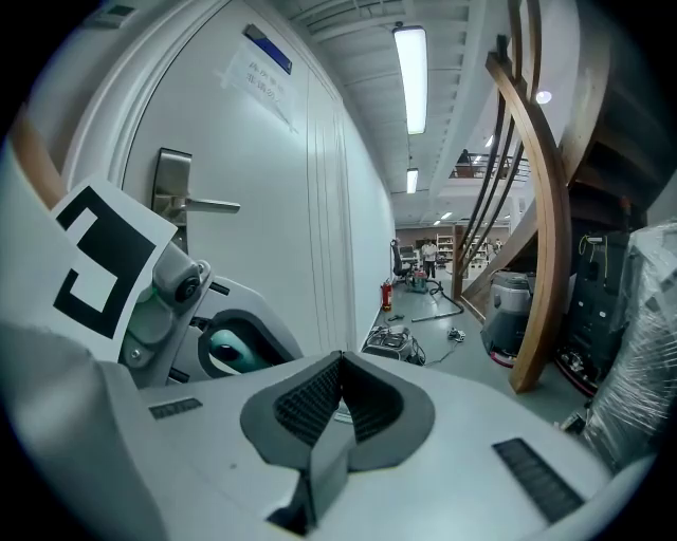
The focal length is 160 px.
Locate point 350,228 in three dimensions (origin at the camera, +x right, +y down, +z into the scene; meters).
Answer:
(0.067, -0.307, 1.083)

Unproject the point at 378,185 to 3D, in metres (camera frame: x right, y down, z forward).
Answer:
(0.598, -1.407, 2.344)

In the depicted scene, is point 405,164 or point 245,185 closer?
point 245,185

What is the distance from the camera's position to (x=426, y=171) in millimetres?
3005

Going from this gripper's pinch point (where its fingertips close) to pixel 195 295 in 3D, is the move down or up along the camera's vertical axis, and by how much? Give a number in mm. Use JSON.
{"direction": "up", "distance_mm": 37}

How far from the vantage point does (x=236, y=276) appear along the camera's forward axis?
14.88 inches

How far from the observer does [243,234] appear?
39.6cm

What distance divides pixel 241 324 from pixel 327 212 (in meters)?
0.810

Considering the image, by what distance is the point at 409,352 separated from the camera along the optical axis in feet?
4.200

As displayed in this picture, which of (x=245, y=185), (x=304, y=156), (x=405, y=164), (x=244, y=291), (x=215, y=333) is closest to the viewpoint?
(x=215, y=333)

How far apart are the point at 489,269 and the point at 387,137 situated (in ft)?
7.869

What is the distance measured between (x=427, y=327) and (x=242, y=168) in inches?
90.16

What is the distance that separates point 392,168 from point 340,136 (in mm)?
2632

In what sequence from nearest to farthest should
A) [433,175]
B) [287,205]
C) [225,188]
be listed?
[225,188] < [287,205] < [433,175]

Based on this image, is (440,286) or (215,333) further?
(440,286)

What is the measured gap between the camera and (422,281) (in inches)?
132.86

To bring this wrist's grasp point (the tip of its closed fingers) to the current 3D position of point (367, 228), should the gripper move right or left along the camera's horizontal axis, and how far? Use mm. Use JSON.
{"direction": "right", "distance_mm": 292}

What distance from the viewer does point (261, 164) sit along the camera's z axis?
1.397 ft

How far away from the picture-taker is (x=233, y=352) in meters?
0.105

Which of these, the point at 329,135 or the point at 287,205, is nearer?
the point at 287,205

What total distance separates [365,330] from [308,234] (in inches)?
49.04

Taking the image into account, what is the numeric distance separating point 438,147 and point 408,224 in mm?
2307

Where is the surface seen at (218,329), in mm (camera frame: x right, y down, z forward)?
(-97, 45, 105)

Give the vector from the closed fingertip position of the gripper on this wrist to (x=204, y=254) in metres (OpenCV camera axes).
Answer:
(-0.303, -0.096, 0.192)

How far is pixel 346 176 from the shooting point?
40.52 inches

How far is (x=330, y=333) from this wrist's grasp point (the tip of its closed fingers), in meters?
0.821

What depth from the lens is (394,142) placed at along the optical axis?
83.06 inches
